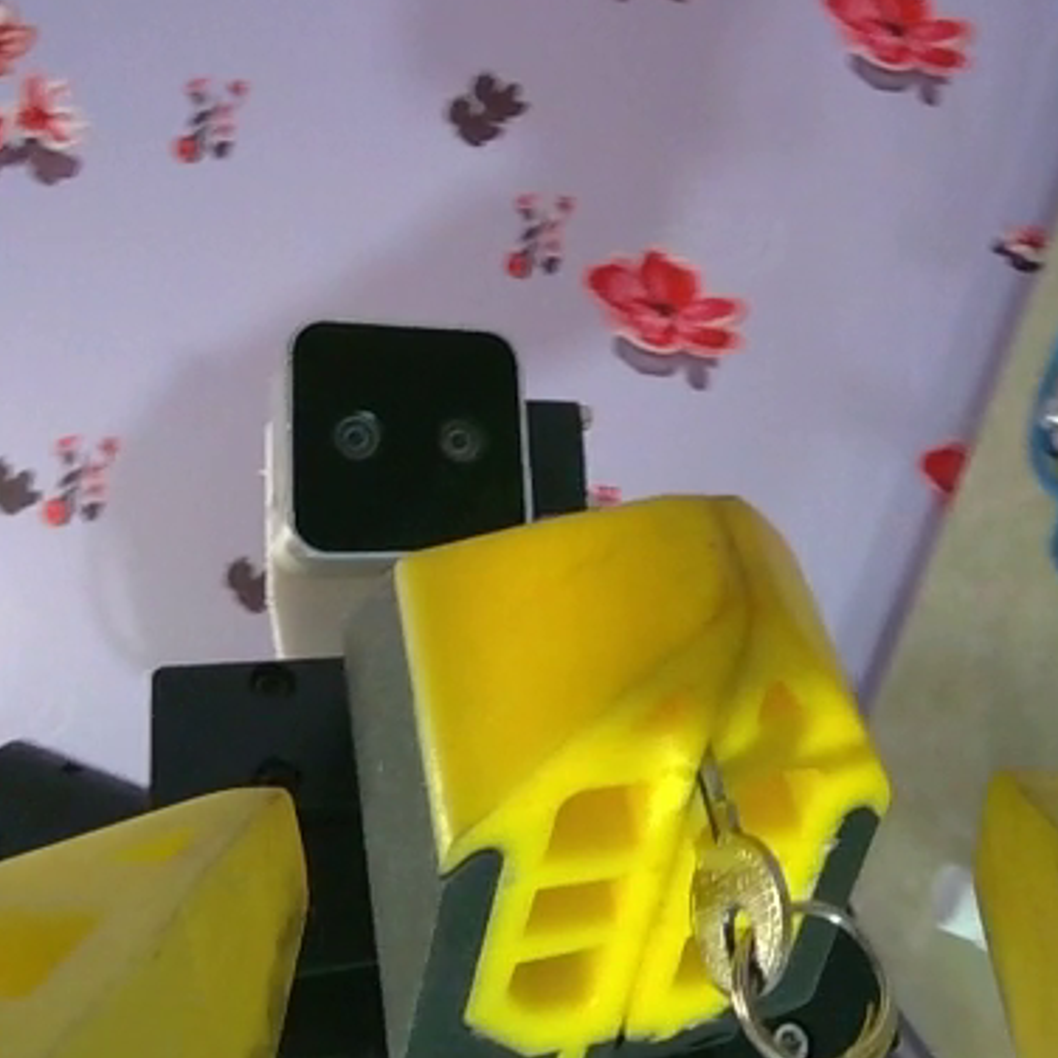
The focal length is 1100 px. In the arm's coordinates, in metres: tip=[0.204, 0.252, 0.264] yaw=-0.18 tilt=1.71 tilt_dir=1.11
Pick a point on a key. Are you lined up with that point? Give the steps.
Key: at (735, 884)
Where the gripper would land if lowered straight down: right of the image
Gap right in the image ~ -0.007 m
Gap up in the image ~ 0.011 m
Image right, in the arm's axes = (cos(yaw), sin(yaw)) = (cos(-0.18), sin(-0.18)) = (0.984, -0.179)
Image up, in the arm's axes = (-sin(yaw), cos(yaw)) = (0.179, 0.984)
Move = gap right * image right + gap up * image up = -0.007 * (0.984, -0.179) + 0.011 * (0.179, 0.984) = (-0.005, 0.012) m
New position = tip + move = (0.204, 0.252) + (-0.005, 0.012) = (0.199, 0.264) m
Distance to move = sqrt((-0.005)**2 + 0.012**2) = 0.013 m
Lined up (within 0.02 m)? 0.013 < 0.02, so yes
